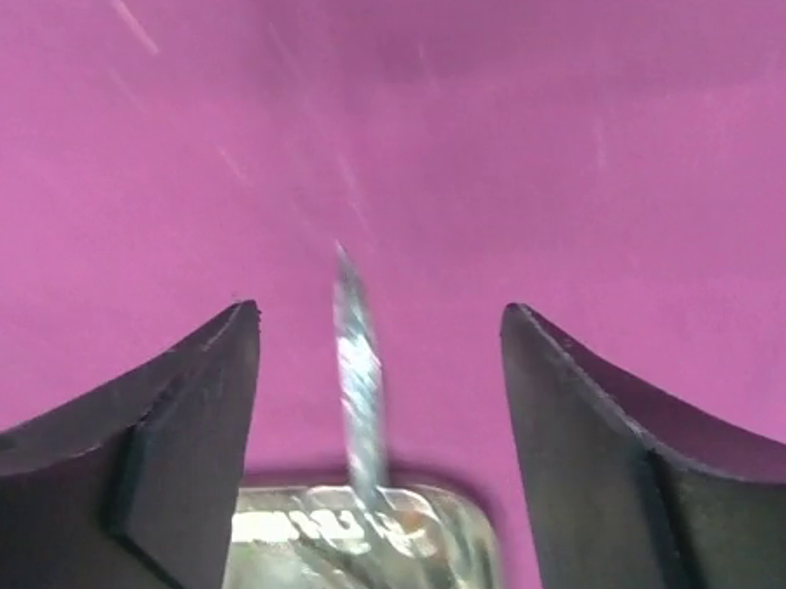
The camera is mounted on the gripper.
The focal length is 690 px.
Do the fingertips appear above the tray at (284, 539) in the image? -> Yes.
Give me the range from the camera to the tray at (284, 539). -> I'd estimate 31.6 centimetres.
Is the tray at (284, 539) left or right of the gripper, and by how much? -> Just about 4.5 centimetres left.
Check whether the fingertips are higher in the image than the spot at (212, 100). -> No.
